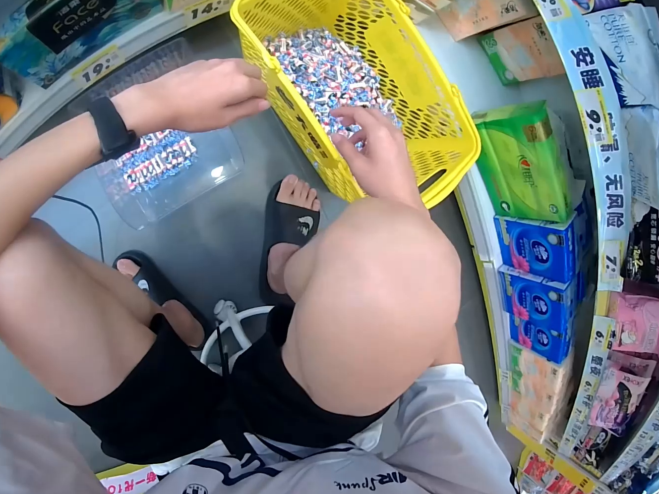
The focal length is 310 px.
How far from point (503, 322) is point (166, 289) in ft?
3.197

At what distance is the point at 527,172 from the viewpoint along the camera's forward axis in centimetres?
55.9

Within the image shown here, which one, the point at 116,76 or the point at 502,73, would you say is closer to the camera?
the point at 116,76

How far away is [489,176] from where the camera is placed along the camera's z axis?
2.205 feet

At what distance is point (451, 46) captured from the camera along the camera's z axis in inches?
24.38

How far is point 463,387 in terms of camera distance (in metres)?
0.306

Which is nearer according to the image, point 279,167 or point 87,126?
point 87,126

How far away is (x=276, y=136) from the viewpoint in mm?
647

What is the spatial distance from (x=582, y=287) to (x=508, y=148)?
46.6 cm

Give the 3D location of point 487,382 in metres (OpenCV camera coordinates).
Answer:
(0.746, 0.617, 1.173)

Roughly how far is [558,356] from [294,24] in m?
1.118

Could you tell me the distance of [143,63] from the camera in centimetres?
47.7

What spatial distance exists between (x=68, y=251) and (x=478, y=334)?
48.18 inches

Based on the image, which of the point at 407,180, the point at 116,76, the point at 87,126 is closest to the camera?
the point at 87,126

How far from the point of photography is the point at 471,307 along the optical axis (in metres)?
0.997

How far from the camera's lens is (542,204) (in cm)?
57.7

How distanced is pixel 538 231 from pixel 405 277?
0.651 metres

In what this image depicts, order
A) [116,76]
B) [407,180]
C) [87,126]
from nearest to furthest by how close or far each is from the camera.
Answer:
[87,126] → [407,180] → [116,76]

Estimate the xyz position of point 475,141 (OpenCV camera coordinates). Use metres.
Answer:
(0.299, -0.212, 0.539)

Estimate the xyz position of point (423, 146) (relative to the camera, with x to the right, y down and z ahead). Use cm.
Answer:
(21.7, -22.9, 64.9)

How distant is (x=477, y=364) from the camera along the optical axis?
3.703ft

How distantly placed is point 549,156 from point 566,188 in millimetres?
106

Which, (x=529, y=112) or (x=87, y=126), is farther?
(x=529, y=112)
